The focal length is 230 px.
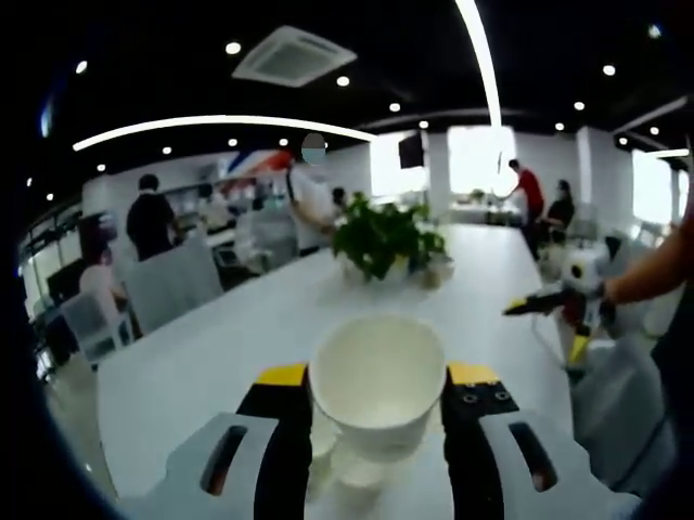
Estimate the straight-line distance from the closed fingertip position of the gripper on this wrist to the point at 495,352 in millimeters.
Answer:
449

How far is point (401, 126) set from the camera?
15.992 feet

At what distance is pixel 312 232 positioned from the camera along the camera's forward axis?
4.678 feet

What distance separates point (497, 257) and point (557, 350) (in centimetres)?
70.8

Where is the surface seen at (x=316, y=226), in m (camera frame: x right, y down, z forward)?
(-0.323, -0.237, 1.356)

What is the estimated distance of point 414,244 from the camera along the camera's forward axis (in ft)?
2.487

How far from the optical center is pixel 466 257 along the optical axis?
105.5cm

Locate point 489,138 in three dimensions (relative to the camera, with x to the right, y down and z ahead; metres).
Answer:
(2.626, -2.817, 4.023)

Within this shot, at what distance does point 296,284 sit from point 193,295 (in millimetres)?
473

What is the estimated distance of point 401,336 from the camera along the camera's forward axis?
118 millimetres

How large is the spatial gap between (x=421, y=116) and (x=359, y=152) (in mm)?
2062

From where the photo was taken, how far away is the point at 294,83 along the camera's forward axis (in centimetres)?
191.4

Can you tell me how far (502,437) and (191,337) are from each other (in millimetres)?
817

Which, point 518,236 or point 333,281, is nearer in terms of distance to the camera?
point 333,281

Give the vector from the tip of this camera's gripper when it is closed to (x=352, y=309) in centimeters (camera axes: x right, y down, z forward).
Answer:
(-4.9, 8.1, 57.7)

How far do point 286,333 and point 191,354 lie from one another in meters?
0.309

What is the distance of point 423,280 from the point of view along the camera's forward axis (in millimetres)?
814

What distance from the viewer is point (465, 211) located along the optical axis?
119.77 inches

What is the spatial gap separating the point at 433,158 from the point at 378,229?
5.092m

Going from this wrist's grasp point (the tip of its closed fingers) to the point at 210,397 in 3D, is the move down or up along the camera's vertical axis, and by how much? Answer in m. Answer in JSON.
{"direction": "down", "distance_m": 0.231}

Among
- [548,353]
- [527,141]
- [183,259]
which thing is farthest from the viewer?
[527,141]

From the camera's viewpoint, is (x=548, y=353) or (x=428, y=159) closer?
(x=548, y=353)

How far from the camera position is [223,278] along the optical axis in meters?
2.320

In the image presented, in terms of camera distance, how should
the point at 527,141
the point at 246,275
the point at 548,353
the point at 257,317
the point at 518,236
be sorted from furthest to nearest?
the point at 527,141 → the point at 246,275 → the point at 518,236 → the point at 257,317 → the point at 548,353

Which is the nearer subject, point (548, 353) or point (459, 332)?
point (548, 353)

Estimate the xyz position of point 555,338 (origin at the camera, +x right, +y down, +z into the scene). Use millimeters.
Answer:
(470, 183, 425)

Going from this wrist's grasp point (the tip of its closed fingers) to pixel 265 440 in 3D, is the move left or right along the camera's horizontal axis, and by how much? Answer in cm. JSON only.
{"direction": "left", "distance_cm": 2.9}
